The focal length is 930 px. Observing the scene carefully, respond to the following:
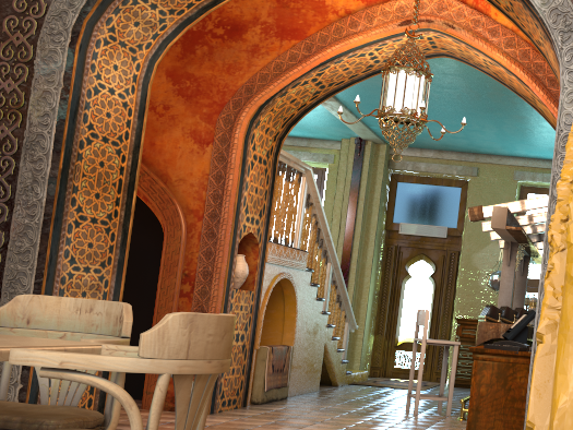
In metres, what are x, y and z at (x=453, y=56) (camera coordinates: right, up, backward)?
(1.88, 1.91, -11.26)

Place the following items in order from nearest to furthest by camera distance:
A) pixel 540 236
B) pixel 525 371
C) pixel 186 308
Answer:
pixel 525 371, pixel 186 308, pixel 540 236

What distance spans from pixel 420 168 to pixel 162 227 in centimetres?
736

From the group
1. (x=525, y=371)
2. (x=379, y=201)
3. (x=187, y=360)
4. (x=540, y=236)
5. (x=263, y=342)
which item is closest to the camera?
(x=187, y=360)

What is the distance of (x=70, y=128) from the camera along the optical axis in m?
7.86

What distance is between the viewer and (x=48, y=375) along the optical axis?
3.44 metres

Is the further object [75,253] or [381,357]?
[381,357]

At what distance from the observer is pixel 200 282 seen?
10.8 meters

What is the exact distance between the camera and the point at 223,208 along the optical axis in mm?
10731

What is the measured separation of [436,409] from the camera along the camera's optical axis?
1248 cm

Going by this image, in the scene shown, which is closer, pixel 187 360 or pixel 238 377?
pixel 187 360

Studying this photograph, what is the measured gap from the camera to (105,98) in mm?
8266

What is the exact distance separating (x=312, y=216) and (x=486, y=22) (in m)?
4.60

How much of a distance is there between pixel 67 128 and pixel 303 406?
17.7 ft

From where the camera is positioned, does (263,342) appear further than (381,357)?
No

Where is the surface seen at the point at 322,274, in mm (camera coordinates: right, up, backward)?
(512, -870, -14316)

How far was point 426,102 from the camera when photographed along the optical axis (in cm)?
931

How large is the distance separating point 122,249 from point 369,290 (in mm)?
9591

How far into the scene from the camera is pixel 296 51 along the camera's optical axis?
10770mm

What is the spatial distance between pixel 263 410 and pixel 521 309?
126 inches

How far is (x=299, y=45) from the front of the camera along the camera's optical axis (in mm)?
10766

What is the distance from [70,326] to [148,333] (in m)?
1.72

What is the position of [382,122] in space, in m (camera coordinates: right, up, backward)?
(0.90, 0.92, -9.53)
